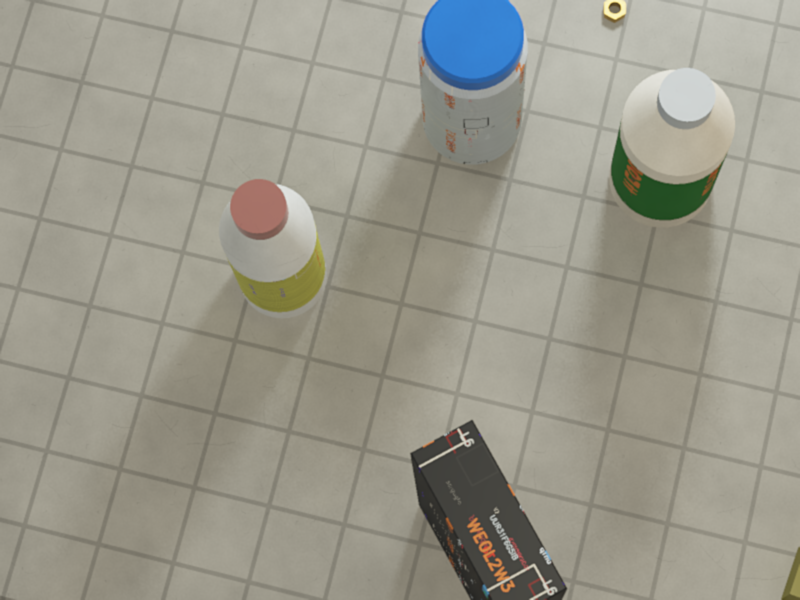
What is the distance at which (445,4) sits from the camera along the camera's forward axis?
1.039 m

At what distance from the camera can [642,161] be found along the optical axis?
3.457 ft

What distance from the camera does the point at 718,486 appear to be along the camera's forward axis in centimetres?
110.9

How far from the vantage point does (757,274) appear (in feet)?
3.738

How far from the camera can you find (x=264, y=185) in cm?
101.4

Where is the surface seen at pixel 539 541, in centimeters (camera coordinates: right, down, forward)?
(6.7, 11.7, 92.6)

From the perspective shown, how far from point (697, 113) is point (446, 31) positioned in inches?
5.58

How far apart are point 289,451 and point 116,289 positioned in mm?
145

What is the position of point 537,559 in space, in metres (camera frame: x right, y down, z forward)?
(0.066, 0.125, 0.923)

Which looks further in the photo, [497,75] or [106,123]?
[106,123]

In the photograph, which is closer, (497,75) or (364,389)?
(497,75)

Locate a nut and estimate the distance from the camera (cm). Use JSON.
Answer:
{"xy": [614, 16], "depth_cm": 117.6}

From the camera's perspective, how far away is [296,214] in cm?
103.7

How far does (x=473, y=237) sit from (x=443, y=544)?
0.192m

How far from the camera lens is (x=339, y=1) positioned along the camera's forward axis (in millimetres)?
1191

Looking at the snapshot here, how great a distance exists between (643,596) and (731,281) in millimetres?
194

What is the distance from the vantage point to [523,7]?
3.892 ft

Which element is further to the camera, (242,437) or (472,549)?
(242,437)
